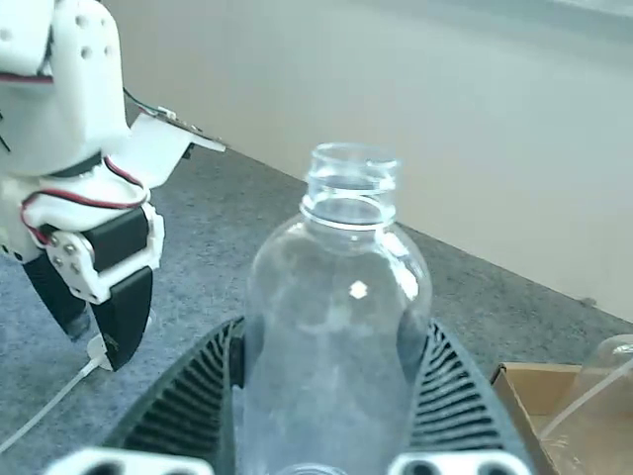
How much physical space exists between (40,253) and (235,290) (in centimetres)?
14.3

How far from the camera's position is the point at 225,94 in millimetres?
589

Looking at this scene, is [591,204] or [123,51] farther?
[123,51]

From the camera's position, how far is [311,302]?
0.121 m

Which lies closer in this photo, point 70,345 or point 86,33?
point 86,33

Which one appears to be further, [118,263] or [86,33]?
[118,263]

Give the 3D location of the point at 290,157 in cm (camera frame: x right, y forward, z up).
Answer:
(-4.8, 56.5, 10.2)

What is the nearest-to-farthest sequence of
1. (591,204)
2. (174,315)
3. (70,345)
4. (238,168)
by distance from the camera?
(70,345) < (174,315) < (591,204) < (238,168)

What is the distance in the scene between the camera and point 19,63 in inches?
6.85

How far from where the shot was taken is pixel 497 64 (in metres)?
0.408

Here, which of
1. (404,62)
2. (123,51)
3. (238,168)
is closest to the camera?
(404,62)

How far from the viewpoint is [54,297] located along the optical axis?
0.241 m

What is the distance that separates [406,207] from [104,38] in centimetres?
36.5

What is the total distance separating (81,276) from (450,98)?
14.27 inches

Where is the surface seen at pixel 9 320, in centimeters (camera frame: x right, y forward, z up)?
(-19.9, 27.8, -5.1)

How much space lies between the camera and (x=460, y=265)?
0.448 meters

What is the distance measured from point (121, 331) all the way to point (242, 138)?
0.400m

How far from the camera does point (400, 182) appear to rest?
1.628 ft

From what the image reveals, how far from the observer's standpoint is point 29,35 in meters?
0.169

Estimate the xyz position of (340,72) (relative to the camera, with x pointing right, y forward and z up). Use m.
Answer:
(0.014, 0.492, 0.182)

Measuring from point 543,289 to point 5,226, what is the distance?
1.421 feet

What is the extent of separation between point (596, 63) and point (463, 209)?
0.171m

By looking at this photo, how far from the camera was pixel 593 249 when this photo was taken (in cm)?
41.5
